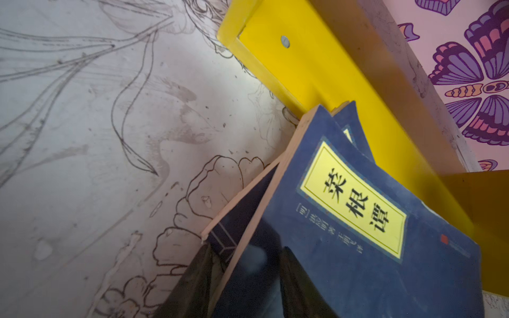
Only counting the approach direction, the top navy book located at (358, 220) is forward of the fingertip plane by 22 millimeters.
Compared with the fingertips, the top navy book located at (358, 220) sits off to the side by 74 millimeters right.
